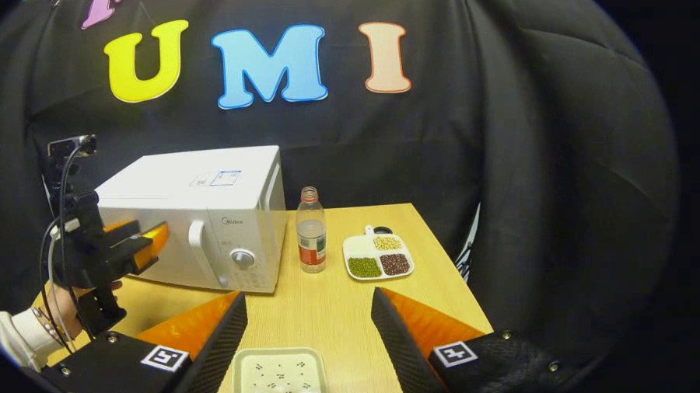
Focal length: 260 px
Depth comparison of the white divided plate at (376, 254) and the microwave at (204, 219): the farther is the white divided plate.
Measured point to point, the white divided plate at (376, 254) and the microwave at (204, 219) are 37.3 centimeters apart.
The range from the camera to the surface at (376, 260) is 53.0 centimeters.
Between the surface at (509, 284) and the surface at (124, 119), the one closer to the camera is the surface at (124, 119).
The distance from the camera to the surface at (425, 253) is 56.5 centimeters.
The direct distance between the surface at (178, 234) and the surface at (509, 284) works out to 96.6 centimeters.
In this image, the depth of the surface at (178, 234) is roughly 33.4 centimeters.
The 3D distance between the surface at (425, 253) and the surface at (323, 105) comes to 52.9 centimeters.
